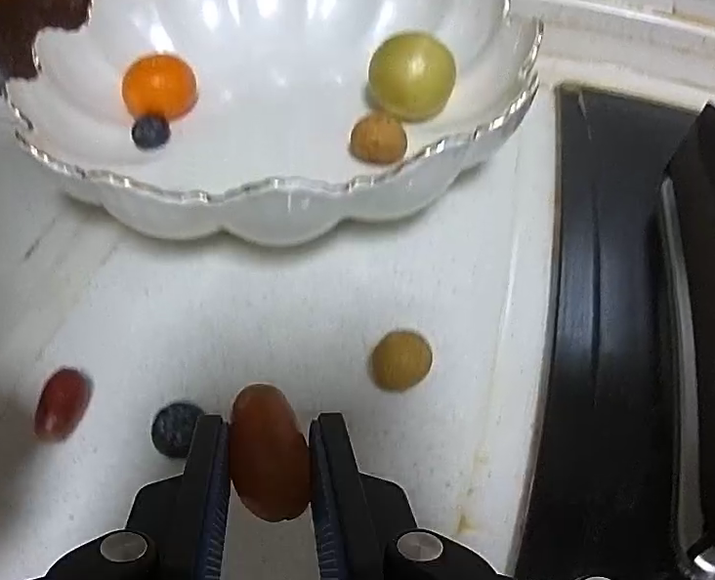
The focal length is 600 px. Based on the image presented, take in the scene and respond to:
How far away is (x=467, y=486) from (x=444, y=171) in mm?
118

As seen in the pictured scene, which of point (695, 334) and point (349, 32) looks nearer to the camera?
point (695, 334)

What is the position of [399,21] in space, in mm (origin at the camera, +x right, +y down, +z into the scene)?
(32, -176, 372)

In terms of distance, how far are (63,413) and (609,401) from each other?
0.683 ft

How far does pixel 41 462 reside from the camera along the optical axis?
0.20 metres

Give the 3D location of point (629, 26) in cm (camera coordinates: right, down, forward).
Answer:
(19.6, -17.8, 36.2)

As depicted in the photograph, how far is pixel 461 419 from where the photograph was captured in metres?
0.22

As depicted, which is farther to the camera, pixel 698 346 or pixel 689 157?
pixel 689 157

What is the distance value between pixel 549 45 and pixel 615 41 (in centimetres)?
5.0

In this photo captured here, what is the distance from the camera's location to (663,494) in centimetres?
18.9

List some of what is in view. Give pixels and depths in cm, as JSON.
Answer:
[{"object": "tan round fruit", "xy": [399, 360], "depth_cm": 21.7}, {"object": "blueberry", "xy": [175, 429], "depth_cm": 20.3}, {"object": "red oval fruit", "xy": [61, 402], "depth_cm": 20.8}, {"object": "reddish-brown oval fruit", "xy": [268, 461], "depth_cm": 11.5}]

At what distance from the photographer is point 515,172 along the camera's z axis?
12.23 inches

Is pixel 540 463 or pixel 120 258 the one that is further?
pixel 120 258

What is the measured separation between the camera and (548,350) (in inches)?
9.34

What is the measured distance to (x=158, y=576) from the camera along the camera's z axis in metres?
0.07

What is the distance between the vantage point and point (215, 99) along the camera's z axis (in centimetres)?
35.2

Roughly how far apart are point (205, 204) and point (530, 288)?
142 millimetres

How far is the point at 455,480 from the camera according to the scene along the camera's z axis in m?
0.20
